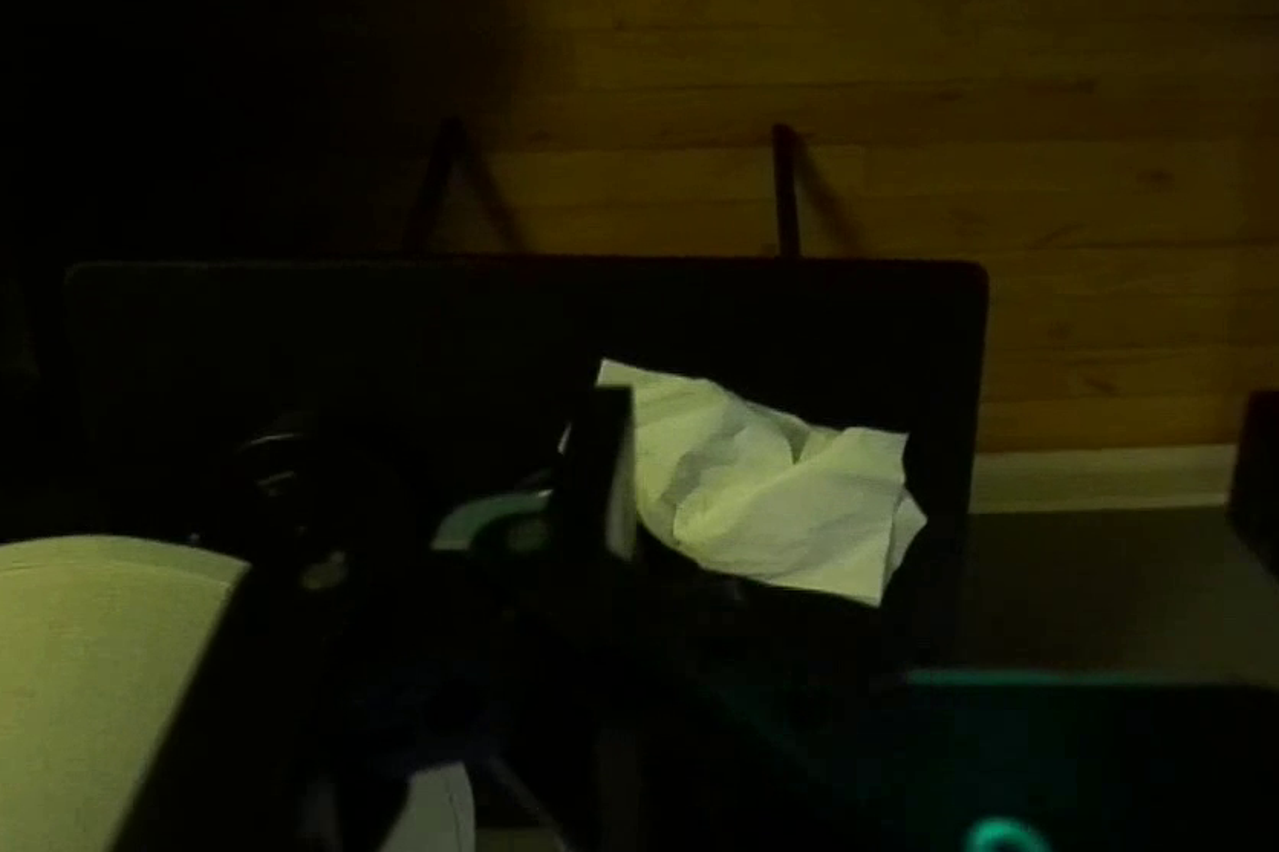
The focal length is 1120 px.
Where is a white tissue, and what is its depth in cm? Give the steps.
Position in the image: (774, 499)
Edges: (727, 572), (772, 410)
Span in the image = sqrt((772 - 727)^2 + (572 - 410)^2) = 168 px
Real span: about 9.5 cm
Depth = focal length * real span / span in the image = 1120 * 9.5 / 168 = 63.3 cm
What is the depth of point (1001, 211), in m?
1.357
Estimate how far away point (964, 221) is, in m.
1.360
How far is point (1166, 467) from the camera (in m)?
1.469
